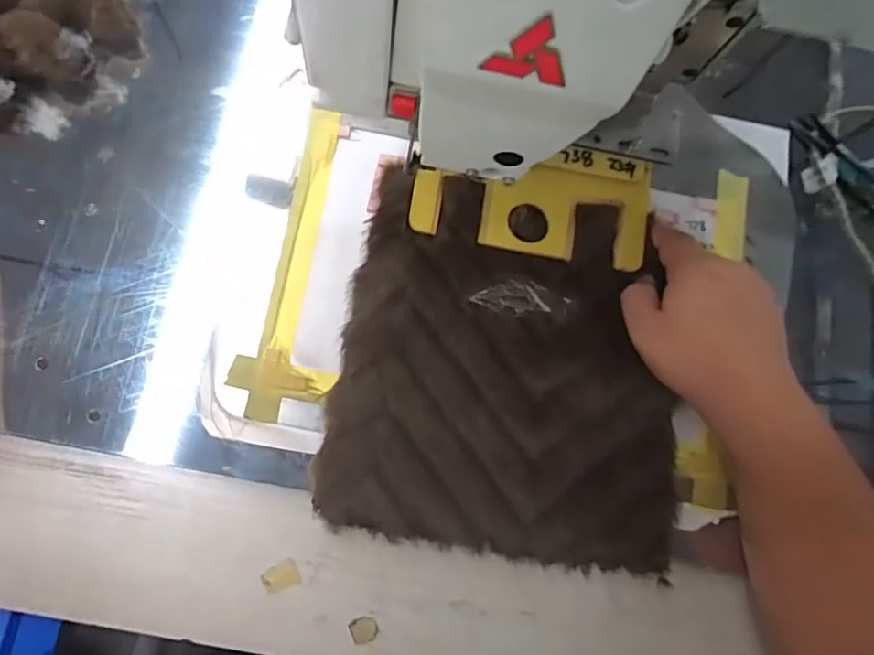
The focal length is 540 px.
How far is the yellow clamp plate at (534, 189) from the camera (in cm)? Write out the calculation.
Edge pixels: (416, 175), (648, 217)
Actual span ≈ 18.3 cm
Apparent span = √((648 − 416)² + (217 − 175)²) = 236 px
Distance = focal length × actual span / apparent span = 540 × 18.3 / 236 = 41.9 cm
